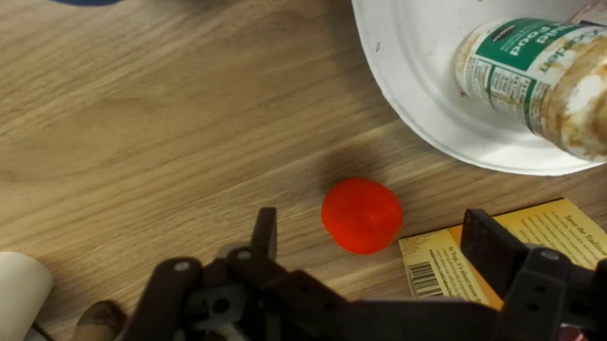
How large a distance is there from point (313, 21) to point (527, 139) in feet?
0.416

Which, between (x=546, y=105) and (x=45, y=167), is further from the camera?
(x=45, y=167)

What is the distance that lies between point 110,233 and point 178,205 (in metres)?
0.054

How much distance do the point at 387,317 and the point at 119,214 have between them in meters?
0.197

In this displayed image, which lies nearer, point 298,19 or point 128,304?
point 298,19

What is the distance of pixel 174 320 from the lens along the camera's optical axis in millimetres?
86

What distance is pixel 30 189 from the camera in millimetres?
214

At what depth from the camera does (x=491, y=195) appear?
22.5 cm

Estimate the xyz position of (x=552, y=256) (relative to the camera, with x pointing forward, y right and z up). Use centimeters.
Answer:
(11.3, 8.0, -2.7)

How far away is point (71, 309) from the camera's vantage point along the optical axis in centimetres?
27.5

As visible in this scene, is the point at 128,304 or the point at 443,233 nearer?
the point at 443,233

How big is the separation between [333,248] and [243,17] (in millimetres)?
159

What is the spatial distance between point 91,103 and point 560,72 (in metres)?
0.210

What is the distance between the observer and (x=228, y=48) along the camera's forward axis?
17.2 centimetres

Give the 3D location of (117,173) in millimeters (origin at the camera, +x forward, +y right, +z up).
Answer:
(209, -113, -1)

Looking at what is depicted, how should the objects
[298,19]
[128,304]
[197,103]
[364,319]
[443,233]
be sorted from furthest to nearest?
[128,304] > [443,233] > [197,103] > [298,19] > [364,319]

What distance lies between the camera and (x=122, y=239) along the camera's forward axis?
0.779ft

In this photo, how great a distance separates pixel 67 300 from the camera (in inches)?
10.61

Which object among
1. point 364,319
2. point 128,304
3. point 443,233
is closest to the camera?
point 364,319

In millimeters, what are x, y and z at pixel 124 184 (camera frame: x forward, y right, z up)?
(214, -111, -8)

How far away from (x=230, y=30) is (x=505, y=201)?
0.648ft

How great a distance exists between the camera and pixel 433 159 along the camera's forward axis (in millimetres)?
209

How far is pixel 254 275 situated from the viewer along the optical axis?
10.4cm
